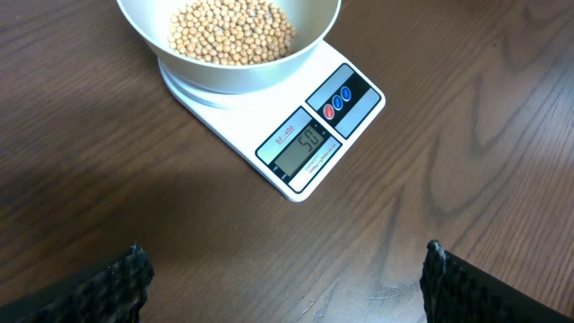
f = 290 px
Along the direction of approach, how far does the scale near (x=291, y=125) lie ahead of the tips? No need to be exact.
19 cm
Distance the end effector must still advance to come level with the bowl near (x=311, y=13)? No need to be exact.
22 cm
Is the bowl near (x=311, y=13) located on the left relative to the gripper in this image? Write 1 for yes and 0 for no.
0
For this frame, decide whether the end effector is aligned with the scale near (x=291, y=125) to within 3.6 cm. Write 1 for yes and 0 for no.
1
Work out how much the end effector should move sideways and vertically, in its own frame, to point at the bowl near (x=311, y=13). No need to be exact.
2 cm right / 8 cm up
